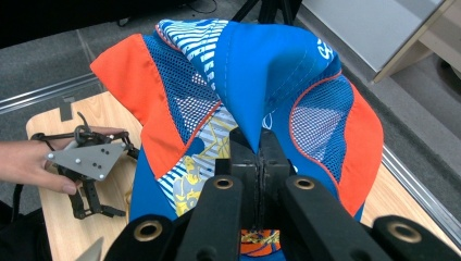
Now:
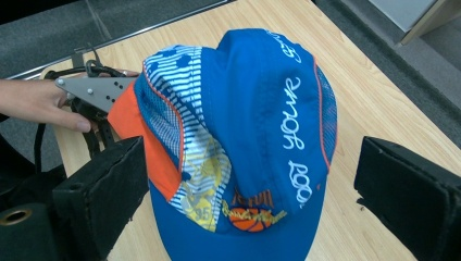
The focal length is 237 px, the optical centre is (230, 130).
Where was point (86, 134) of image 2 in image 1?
[72, 195]
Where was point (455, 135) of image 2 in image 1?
[423, 169]
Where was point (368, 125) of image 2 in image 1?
hidden
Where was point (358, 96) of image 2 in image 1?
hidden
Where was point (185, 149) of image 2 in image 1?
hidden
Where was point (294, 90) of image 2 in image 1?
hidden
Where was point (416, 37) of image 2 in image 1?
[387, 76]
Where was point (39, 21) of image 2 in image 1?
[27, 47]
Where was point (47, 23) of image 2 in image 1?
[35, 50]
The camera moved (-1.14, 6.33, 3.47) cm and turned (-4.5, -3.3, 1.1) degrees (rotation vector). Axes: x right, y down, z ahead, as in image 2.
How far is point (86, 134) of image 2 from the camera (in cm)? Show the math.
Match in image 1: (72, 195)
Lens distortion: small
With the camera's turn undone = (72, 195) rotated by (4.5, 3.3, -1.1) degrees = (95, 176)
Disparity in y = 176 - 134 = 42 px
Pixels from centre = 176 - 130 = 46 px
Depth = (focal length × move down - pixels from centre × move ahead) / disparity = (237 × 6.33 - 46 × 3.47) / 42 = (1500.21 - 159.62) / 42 = 1340.59 / 42 = 31.9 cm
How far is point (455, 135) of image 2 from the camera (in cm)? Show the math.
Match in image 1: (423, 169)
Lens distortion: small
With the camera's turn undone = (423, 169) rotated by (4.5, 3.3, -1.1) degrees = (445, 148)
Disparity in y = 148 - 135 = 13 px
Pixels from centre = 148 - 130 = 18 px
Depth = (focal length × move down - pixels from centre × move ahead) / disparity = (237 × 6.33 - 18 × 3.47) / 13 = (1500.21 - 62.46) / 13 = 1437.75 / 13 = 110.6 cm
